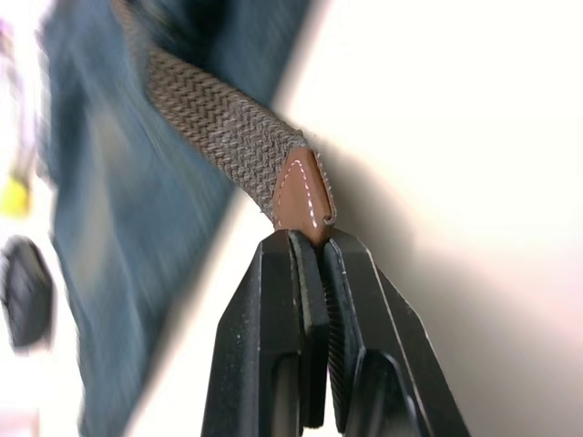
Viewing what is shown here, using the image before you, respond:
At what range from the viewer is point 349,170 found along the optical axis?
0.361 ft

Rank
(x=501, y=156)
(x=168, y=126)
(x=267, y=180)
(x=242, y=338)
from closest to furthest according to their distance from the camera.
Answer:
(x=242, y=338) < (x=501, y=156) < (x=267, y=180) < (x=168, y=126)

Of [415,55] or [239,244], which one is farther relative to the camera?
[239,244]

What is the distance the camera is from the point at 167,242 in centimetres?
16.3

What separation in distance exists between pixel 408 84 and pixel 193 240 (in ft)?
0.338

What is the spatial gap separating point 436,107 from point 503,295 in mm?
49

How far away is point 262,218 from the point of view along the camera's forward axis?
0.136 meters

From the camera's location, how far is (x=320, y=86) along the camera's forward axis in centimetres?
12.0

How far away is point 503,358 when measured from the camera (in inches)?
3.08

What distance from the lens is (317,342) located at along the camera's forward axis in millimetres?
61

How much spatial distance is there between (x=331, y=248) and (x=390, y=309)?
1.9 cm

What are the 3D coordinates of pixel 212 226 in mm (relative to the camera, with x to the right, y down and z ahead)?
(-31, 3, 147)

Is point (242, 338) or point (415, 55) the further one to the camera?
point (415, 55)

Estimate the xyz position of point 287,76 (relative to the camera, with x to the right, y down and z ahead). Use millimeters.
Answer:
(-1, -52, 129)

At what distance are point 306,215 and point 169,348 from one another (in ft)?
0.450

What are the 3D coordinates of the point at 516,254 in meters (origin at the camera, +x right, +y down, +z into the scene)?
(0.050, 0.008, 0.078)

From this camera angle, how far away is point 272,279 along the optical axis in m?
0.067

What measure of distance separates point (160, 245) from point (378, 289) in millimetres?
125

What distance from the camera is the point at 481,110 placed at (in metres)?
0.084

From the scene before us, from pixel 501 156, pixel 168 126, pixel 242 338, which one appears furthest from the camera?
pixel 168 126

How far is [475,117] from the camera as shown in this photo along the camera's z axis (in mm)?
85

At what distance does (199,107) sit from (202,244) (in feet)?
0.181

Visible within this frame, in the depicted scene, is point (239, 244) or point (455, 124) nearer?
point (455, 124)
